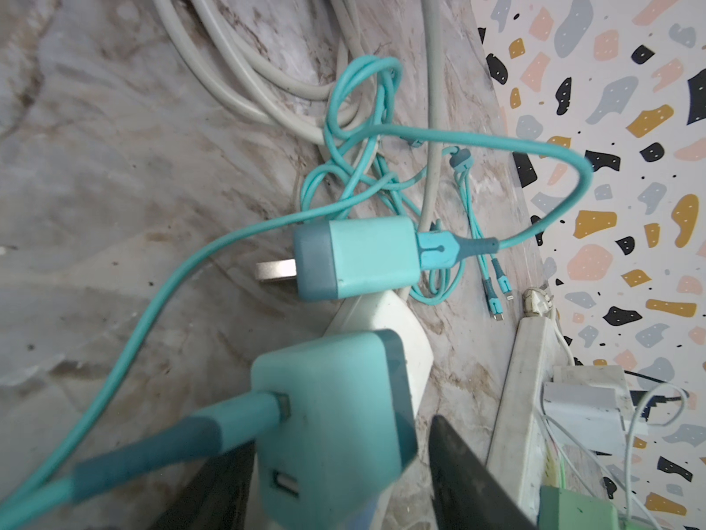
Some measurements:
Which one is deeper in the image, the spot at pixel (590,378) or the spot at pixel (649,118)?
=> Probably the spot at pixel (649,118).
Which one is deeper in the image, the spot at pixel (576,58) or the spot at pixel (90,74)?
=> Probably the spot at pixel (576,58).
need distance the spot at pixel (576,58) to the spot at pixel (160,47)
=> Estimated: 0.514 meters.
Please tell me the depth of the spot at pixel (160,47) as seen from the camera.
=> That's 0.110 meters.
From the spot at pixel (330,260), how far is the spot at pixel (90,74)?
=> I get 0.096 meters.
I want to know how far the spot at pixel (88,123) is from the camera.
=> Approximately 0.091 meters.
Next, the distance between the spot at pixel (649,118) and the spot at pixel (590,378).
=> Estimated: 0.332 meters.
